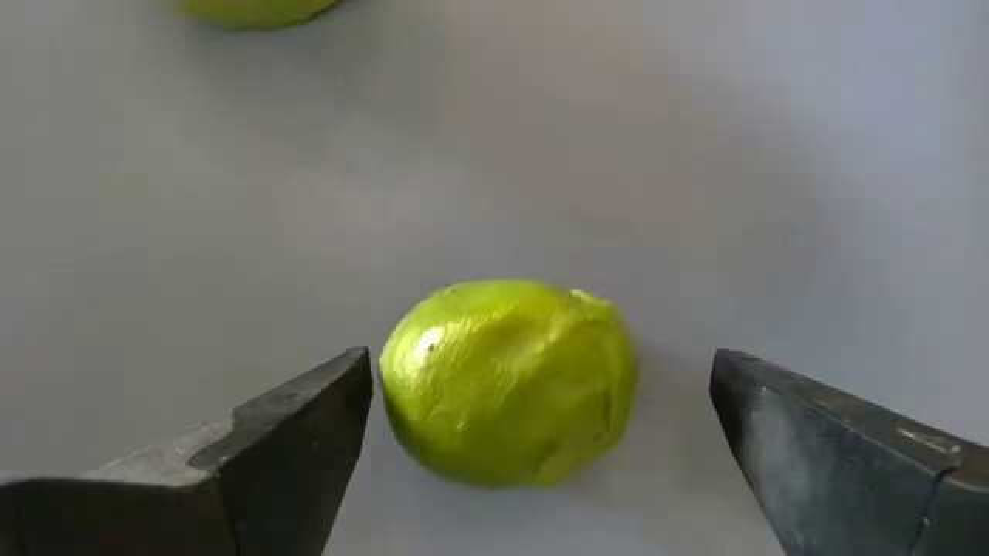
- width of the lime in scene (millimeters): 52
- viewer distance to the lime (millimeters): 92
